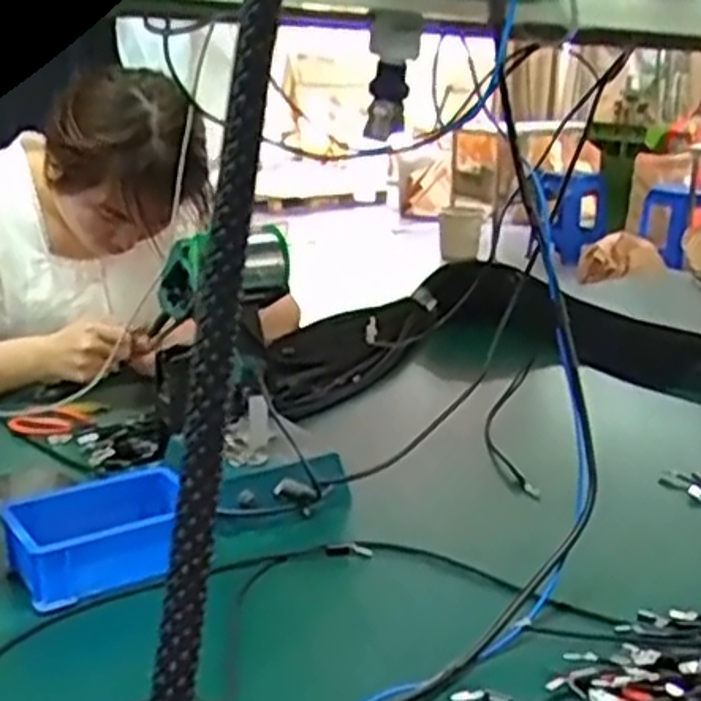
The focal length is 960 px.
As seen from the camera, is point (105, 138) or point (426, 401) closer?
point (105, 138)

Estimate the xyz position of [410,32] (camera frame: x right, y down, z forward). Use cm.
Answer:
(4.8, -25.2, 75.0)

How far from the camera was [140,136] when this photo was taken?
1044 millimetres

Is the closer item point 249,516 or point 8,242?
point 249,516

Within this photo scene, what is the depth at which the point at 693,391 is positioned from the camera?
116.1cm

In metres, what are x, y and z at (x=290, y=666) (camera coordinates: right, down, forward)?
(-0.041, 0.215, 0.661)

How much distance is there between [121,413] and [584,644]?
1.982 feet

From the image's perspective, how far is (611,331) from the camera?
1.341m

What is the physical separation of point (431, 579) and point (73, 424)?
0.483m

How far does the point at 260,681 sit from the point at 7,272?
2.424 ft

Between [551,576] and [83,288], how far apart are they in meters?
0.791

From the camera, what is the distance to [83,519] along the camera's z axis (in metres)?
0.845

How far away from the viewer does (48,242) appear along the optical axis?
49.13 inches

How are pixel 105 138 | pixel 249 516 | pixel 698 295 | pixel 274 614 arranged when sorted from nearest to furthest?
pixel 274 614
pixel 249 516
pixel 105 138
pixel 698 295

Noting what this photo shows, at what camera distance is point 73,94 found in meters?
1.086

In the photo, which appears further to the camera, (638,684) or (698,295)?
(698,295)

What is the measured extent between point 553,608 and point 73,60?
128.4 centimetres

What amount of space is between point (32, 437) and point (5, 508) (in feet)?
0.882

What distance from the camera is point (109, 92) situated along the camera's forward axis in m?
1.070

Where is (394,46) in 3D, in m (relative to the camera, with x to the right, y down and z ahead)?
(0.036, -0.244, 0.763)

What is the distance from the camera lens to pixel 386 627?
71.0 centimetres

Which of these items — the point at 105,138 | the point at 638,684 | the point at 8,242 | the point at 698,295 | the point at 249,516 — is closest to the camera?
the point at 638,684

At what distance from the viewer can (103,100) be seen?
3.521 feet
